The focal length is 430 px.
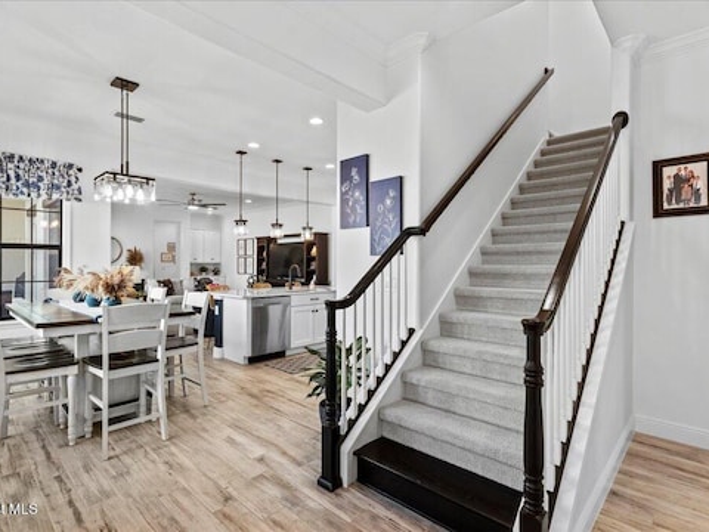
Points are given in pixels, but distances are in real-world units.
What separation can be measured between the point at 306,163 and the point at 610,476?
540cm

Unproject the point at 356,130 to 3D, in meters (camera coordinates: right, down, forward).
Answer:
(0.02, -1.07, 3.44)

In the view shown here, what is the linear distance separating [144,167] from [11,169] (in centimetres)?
147

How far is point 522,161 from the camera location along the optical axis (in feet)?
15.3

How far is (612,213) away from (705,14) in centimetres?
139

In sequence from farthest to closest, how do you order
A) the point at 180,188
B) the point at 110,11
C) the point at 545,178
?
the point at 180,188, the point at 545,178, the point at 110,11

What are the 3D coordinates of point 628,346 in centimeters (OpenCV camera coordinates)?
(197, 58, 317)

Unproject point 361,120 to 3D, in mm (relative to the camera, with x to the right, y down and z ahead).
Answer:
(50, -1140, 3404)

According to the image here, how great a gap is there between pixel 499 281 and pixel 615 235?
2.83 feet

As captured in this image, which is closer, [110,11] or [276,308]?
[110,11]

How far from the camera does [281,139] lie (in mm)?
5380

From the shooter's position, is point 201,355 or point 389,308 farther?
point 201,355

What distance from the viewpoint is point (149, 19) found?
2.77m

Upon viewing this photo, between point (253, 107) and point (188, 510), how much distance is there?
11.4 feet

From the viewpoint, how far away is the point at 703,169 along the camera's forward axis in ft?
10.2

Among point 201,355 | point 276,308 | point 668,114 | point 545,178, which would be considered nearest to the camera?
point 668,114

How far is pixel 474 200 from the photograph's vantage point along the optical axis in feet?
12.3

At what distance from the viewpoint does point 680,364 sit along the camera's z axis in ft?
10.5

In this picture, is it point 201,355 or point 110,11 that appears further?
point 201,355

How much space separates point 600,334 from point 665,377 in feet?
3.73

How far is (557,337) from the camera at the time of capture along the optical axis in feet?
6.59

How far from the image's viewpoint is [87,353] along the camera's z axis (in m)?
3.34

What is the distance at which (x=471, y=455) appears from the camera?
236cm
